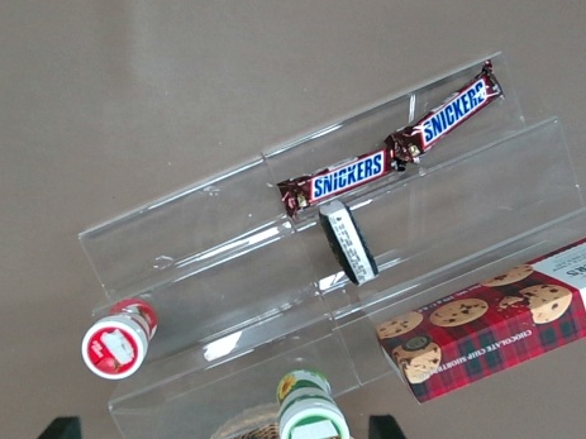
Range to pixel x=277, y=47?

21.9 in

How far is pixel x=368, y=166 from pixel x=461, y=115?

4.2 in

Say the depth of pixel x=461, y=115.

20.5 in

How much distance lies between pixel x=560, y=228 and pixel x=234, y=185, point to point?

14.4 in

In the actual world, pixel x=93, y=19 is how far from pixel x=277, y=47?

7.8 in

